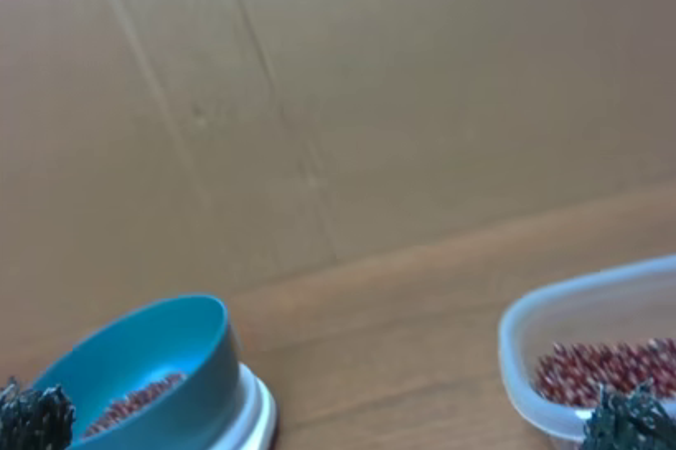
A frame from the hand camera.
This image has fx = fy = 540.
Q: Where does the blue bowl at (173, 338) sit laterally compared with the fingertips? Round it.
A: left: 14 centimeters
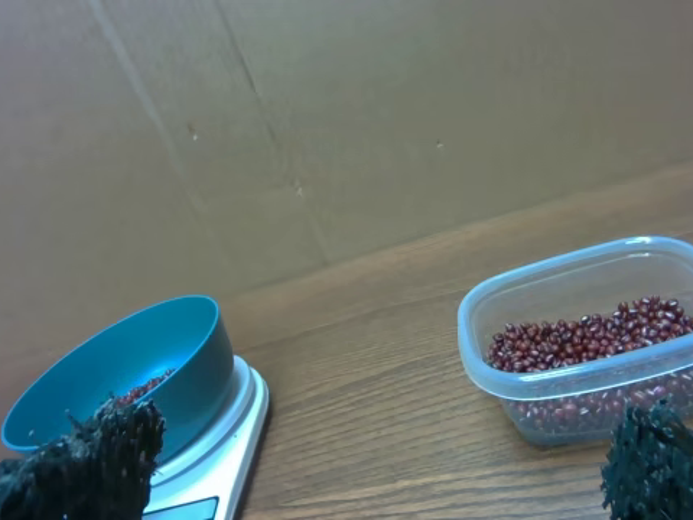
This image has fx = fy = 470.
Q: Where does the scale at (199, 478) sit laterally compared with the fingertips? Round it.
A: left: 14 centimeters
